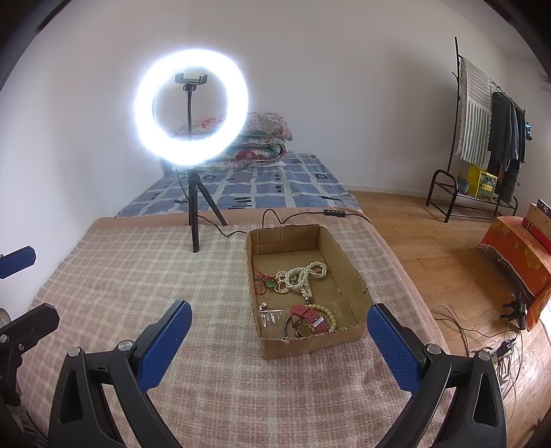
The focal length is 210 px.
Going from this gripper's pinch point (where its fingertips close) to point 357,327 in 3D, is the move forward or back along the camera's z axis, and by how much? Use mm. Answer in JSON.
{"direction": "forward", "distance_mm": 120}

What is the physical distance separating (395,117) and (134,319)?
205.0cm

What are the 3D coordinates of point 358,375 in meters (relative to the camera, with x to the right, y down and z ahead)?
(0.116, 0.193, 0.241)

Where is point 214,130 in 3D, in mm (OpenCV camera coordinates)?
(-348, -597, 1015)

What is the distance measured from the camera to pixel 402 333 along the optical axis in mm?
72

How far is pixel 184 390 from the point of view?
217 mm

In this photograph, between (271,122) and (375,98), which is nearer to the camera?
(271,122)

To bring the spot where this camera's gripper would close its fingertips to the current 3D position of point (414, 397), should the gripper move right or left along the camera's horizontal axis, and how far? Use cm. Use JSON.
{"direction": "right", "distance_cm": 4.1}

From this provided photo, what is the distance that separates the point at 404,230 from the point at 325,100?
1132 millimetres

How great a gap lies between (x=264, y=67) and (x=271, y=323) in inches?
66.76

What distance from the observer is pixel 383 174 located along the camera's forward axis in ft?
5.551

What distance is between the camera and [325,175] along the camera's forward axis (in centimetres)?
108.6

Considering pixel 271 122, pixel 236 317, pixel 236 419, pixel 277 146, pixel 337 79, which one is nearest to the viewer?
pixel 236 419

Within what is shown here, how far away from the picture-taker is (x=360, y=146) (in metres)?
1.564

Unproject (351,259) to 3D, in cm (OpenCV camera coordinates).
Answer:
(16.5, 4.5, 45.5)

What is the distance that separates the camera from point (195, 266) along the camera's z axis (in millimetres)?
439

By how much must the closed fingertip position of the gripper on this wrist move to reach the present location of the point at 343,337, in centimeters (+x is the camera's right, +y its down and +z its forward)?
(8.9, 9.8, 13.1)

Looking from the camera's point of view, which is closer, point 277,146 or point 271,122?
point 271,122

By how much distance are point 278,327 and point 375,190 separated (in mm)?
1830

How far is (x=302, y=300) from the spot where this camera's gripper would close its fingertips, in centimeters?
24.5

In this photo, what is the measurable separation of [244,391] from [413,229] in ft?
4.690

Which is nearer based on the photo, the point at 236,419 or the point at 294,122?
the point at 236,419

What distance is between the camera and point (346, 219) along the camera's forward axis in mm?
625

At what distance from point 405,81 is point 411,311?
1911 mm

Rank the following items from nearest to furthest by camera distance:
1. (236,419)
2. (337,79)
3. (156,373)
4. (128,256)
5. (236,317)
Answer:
(156,373) < (236,419) < (236,317) < (128,256) < (337,79)

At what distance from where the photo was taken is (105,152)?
596 mm

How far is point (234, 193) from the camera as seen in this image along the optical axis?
843 millimetres
